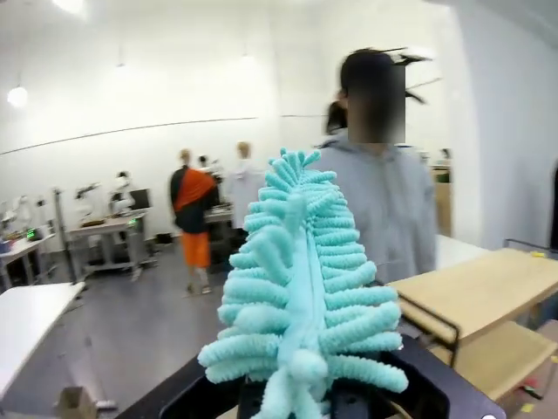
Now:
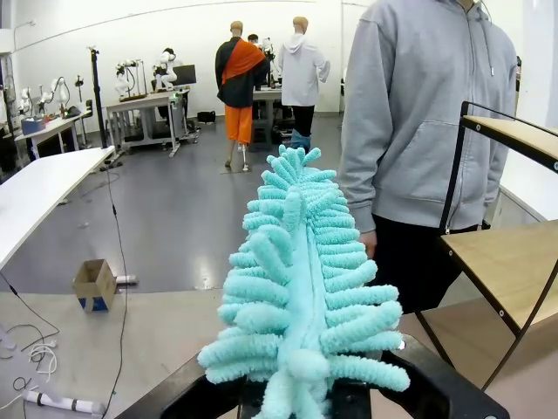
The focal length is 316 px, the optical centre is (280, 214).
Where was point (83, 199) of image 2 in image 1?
hidden
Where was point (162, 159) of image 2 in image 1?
[125, 283]
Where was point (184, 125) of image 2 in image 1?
[143, 248]
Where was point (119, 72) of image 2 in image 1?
[78, 197]
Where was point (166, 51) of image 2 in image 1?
[121, 175]
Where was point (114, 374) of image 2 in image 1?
out of view
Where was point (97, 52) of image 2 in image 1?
[61, 192]
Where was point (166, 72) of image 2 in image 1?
[122, 198]
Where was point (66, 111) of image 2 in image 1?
[30, 231]
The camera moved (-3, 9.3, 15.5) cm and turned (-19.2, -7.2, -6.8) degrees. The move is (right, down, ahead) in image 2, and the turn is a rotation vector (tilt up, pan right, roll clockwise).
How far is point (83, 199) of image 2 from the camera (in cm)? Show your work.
Match in image 1: hidden, so can't triangulate
Estimated depth ≈ 296.3 cm
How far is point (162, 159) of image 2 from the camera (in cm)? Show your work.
Match in image 1: (125, 283)
Lens distortion: too large to triangulate
Estimated depth ≈ 392.3 cm
